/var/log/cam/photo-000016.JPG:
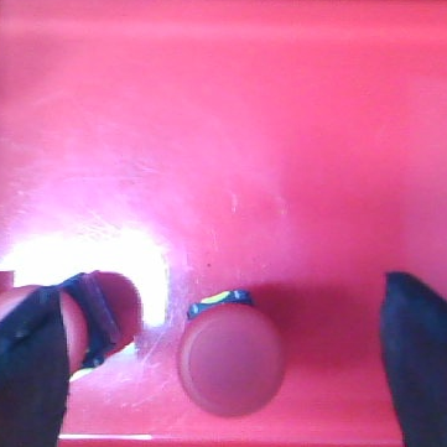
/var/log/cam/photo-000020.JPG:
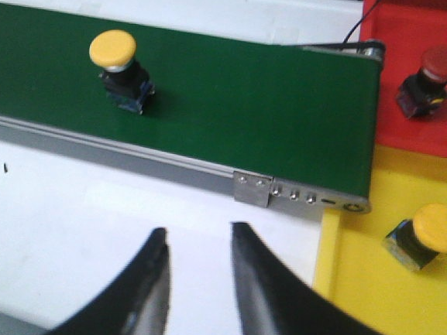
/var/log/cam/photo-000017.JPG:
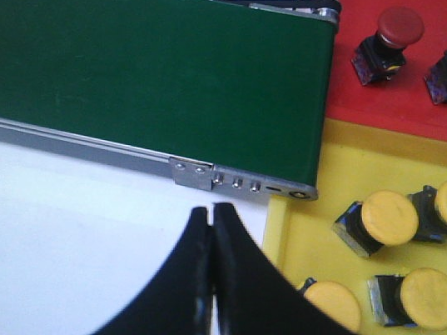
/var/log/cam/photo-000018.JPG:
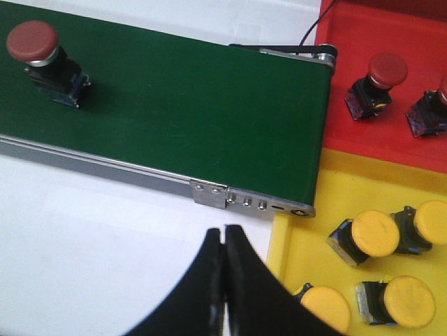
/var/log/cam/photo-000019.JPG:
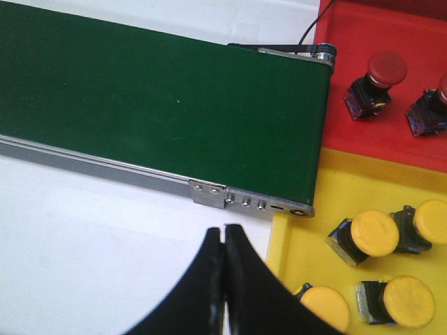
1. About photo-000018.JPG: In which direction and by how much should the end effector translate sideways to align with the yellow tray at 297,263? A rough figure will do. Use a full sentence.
Relative to the jaws, the side-to-side position of the yellow tray at 297,263 is 7 centimeters to the right.
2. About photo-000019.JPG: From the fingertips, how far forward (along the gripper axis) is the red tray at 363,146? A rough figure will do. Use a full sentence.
The forward offset of the red tray at 363,146 from the gripper's fingertips along the gripper's axis is 24 centimeters.
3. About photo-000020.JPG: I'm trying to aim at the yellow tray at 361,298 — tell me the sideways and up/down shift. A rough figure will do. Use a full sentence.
To face the yellow tray at 361,298 head-on, the hand should translate 14 centimeters to the right and 17 centimeters down.
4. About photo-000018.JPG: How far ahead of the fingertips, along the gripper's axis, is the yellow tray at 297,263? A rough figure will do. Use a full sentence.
The remaining forward travel before the fingers are even with the yellow tray at 297,263 is 19 centimeters.
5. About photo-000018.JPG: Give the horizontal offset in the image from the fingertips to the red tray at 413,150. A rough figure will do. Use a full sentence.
Seen from the wrist camera, the red tray at 413,150 is offset from the fingertips by 21 centimeters to the right.
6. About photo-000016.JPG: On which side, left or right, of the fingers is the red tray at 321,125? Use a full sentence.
To grasp the red tray at 321,125, the jaws have to slide right.
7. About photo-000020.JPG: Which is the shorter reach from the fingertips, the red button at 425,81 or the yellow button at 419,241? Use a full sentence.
Of the red button at 425,81 and the yellow button at 419,241, the one with less distance to the fingertips is the yellow button.
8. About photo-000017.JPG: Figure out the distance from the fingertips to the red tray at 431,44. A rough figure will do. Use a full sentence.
From the fingertips, the distance to the red tray at 431,44 comes to 40 centimeters.
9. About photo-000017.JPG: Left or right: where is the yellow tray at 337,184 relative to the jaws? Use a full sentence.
To center on the yellow tray at 337,184, the arm must translate right.
